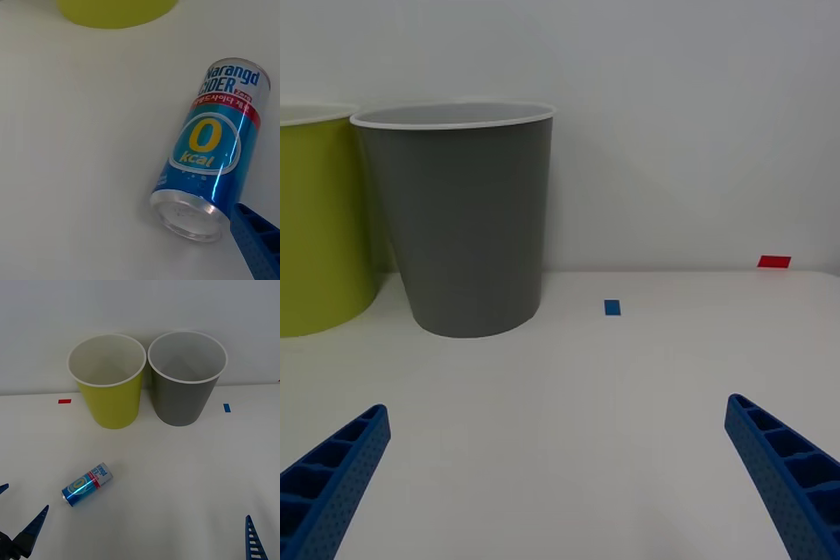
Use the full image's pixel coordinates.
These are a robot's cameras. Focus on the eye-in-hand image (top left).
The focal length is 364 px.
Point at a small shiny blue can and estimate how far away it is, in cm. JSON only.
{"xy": [210, 152], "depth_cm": 22.8}
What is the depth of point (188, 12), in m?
0.425
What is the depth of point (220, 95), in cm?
25.9
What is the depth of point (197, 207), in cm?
20.9
